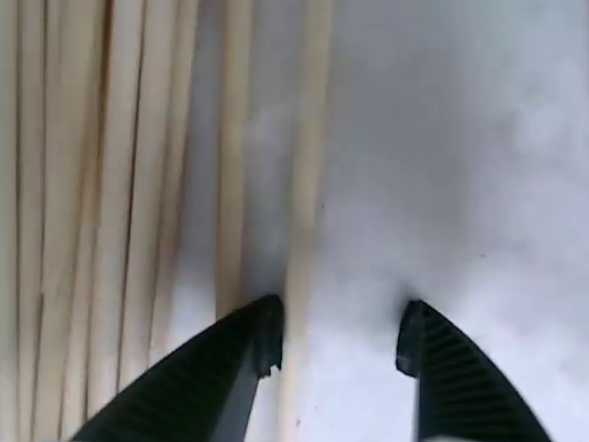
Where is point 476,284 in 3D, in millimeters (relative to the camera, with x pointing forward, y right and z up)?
(123, 45, -16)

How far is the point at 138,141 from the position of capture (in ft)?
0.364

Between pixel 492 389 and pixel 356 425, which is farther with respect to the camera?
pixel 356 425

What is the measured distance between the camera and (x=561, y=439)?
5.45 inches

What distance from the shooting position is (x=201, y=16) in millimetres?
107

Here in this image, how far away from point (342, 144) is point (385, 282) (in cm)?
3.6

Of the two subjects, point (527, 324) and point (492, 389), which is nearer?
point (492, 389)

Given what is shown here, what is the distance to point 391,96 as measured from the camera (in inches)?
4.27

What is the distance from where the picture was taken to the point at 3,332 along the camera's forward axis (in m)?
0.124

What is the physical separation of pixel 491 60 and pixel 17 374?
5.35 inches

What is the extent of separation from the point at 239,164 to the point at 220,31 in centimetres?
2.8

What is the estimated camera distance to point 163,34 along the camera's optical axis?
0.104 m

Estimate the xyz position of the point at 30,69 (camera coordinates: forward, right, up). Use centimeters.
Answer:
(10.5, -5.4, 3.1)

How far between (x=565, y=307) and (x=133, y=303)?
10.7 cm

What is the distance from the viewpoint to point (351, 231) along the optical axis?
119 millimetres

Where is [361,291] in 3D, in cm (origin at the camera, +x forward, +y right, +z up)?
(12.4, 1.7, -1.8)

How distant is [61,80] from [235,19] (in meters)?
0.038

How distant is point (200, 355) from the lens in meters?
0.104

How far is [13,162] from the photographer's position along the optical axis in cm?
11.1
